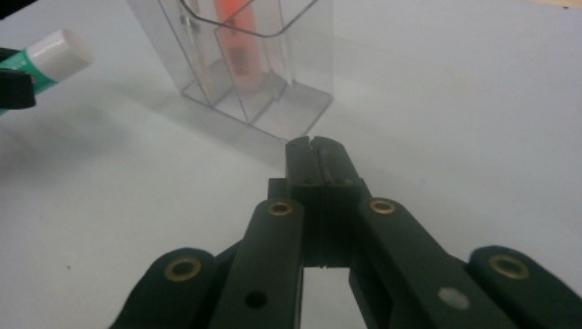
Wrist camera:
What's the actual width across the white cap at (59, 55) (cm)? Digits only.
3.2
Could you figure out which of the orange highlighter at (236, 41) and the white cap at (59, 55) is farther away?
white cap
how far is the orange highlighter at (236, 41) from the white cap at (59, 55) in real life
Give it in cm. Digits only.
12.1
